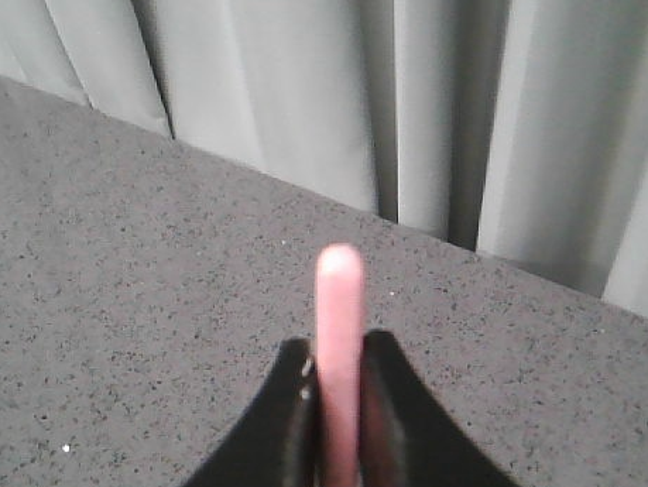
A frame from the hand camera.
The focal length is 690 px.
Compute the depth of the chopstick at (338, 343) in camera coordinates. 0.102m.
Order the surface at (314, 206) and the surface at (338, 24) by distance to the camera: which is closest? The surface at (338, 24).
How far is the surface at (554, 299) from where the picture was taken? 0.437m.
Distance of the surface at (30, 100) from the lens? 0.639m.
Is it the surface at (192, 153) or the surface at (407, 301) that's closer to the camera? The surface at (407, 301).
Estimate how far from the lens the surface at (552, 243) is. 0.469m.
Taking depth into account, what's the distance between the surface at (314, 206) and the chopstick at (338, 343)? 0.413m.
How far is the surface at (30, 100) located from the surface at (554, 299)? 0.489m.
